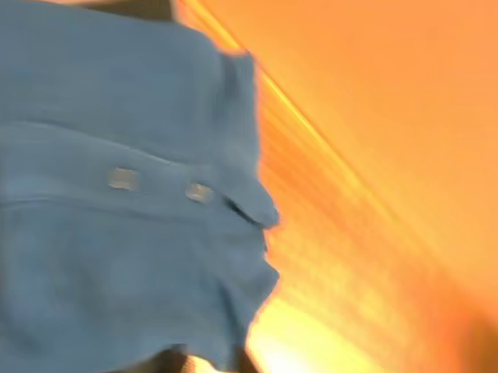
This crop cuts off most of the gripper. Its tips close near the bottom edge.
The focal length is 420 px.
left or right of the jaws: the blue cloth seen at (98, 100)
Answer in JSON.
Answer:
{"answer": "left"}
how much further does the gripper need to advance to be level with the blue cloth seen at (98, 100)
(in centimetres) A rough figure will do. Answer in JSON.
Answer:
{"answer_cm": 18}
